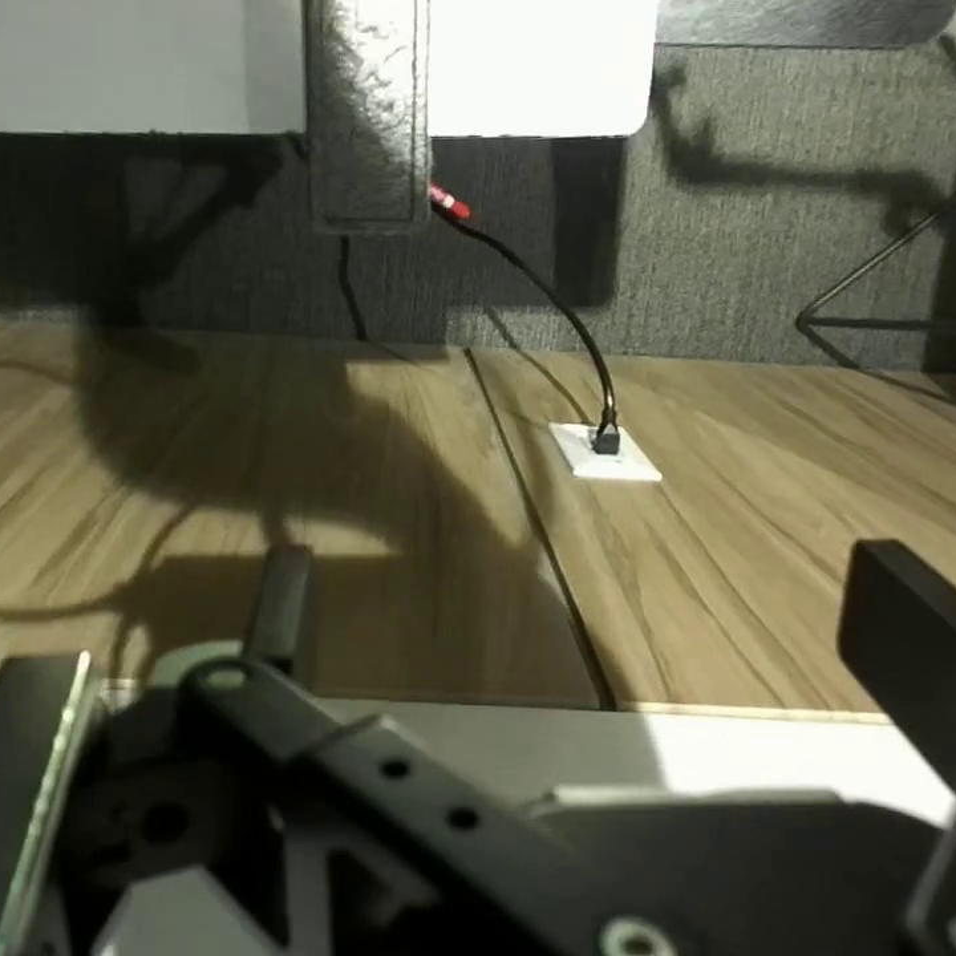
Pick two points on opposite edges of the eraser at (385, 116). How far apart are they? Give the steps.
Real size ~ 4.7 cm
Endpoints: (310, 117), (426, 116)
Size in pixels = sqrt((426 - 310)**2 + (117 - 116)**2) = 116 px
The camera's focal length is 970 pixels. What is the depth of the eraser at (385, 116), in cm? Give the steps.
Depth = focal length * real size / size in pixels = 970 * 4.7 / 116 = 39.3 cm
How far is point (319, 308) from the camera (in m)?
1.322
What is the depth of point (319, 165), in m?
0.400
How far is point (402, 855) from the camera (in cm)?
8.1
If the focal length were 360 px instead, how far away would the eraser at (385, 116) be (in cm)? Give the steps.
Depth = focal length * real size / size in pixels = 360 * 4.7 / 116 = 14.6 cm
